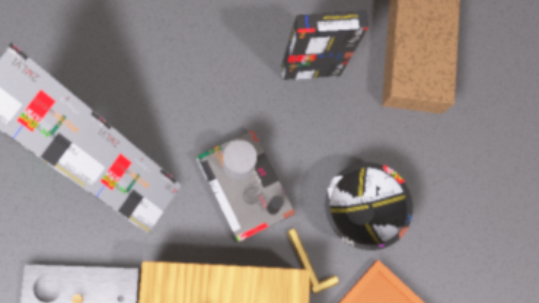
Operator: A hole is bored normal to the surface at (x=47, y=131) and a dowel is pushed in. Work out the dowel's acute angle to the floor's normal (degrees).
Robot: 48
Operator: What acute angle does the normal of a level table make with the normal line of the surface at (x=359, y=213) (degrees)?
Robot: 1
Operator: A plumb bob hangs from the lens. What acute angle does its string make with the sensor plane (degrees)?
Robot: 76
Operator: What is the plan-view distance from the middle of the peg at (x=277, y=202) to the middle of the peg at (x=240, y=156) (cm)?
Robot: 5
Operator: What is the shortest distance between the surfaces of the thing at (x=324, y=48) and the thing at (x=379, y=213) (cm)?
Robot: 10
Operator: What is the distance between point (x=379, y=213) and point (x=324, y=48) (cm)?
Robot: 17
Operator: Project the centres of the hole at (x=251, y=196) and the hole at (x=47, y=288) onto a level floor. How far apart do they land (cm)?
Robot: 21
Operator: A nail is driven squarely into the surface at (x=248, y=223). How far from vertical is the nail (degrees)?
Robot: 1
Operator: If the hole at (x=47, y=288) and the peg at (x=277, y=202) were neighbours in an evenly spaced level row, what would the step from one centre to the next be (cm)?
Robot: 22
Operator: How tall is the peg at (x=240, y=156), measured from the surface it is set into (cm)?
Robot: 3
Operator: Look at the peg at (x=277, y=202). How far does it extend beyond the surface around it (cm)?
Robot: 4
